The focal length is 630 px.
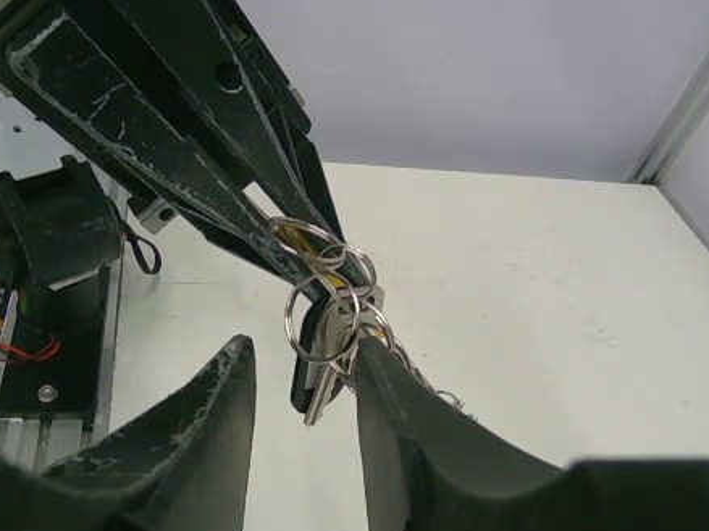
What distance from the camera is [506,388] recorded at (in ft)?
1.88

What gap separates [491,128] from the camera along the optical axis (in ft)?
2.77

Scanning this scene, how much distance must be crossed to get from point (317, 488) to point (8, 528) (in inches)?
17.83

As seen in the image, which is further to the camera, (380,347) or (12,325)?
(12,325)

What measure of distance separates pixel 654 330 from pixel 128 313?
1.739 feet

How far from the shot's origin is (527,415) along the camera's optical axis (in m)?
0.56

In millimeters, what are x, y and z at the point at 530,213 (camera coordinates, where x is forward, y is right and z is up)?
(778, 212, 62)

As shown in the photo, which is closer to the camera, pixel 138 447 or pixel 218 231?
pixel 138 447

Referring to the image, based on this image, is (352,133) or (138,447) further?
(352,133)

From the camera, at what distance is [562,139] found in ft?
2.90

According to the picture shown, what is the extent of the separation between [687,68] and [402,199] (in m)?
0.42

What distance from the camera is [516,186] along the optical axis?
816 mm

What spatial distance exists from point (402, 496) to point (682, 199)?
0.92m

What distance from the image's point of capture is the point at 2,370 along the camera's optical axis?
47.0 centimetres

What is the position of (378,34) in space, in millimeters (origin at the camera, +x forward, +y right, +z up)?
(722, 27, 263)

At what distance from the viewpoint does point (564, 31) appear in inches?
30.07

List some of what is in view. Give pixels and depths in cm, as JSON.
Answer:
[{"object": "silver key", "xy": [325, 370], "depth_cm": 18.9}]

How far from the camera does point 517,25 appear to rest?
0.75 metres
